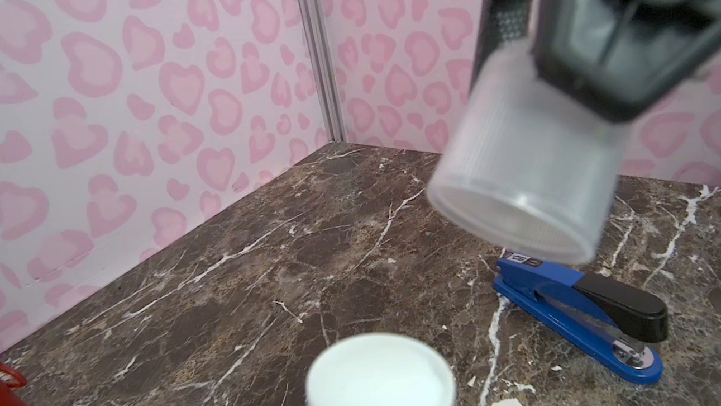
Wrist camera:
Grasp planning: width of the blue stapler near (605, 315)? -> 2.4 inches
